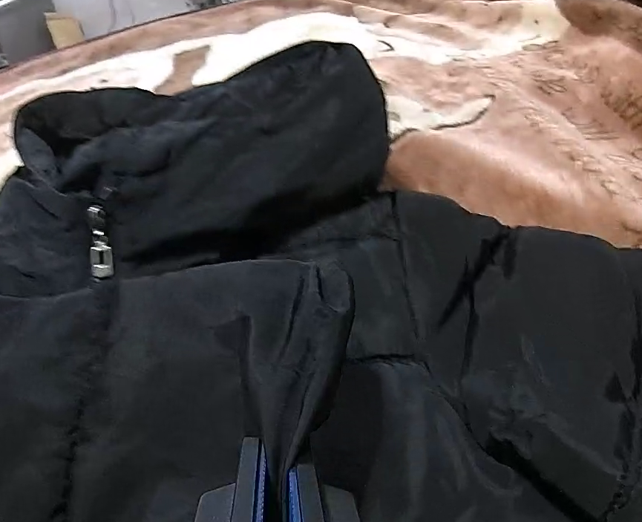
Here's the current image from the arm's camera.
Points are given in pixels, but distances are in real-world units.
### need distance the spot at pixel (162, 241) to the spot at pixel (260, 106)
Around 0.110 meters.

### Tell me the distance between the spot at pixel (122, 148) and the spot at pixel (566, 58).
Around 0.499 meters.

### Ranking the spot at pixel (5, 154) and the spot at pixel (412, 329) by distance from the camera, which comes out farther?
The spot at pixel (5, 154).

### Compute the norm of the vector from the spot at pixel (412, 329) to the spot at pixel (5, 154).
Around 0.599 meters.

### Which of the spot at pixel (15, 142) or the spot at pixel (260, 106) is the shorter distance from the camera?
The spot at pixel (260, 106).

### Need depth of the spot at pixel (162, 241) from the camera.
Around 0.245 meters.

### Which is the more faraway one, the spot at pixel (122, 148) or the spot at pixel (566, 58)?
The spot at pixel (566, 58).

